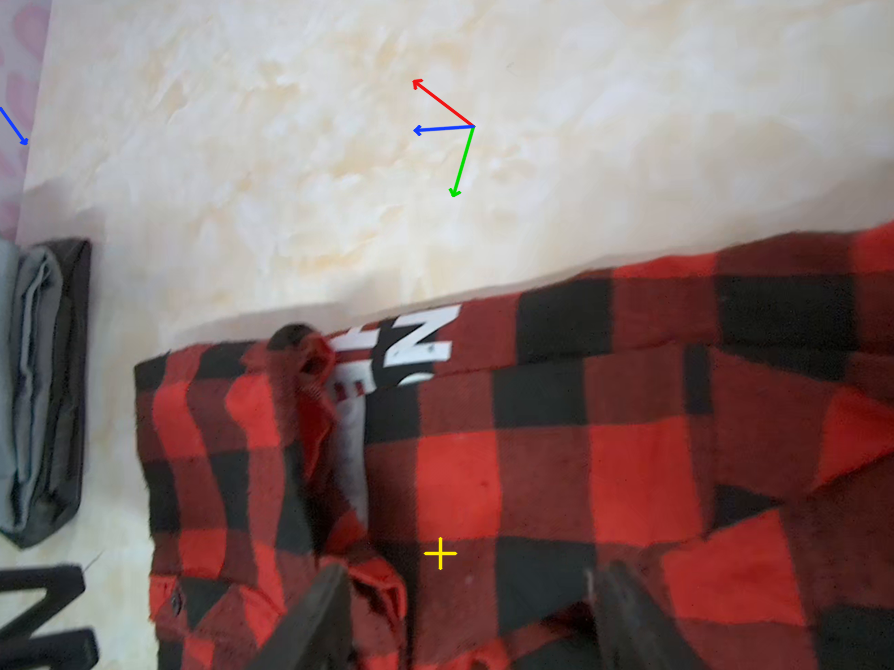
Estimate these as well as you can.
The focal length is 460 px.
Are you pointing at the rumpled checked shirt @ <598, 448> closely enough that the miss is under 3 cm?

no

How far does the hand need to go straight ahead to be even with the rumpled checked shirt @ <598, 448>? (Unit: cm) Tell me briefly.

6.7 cm more.

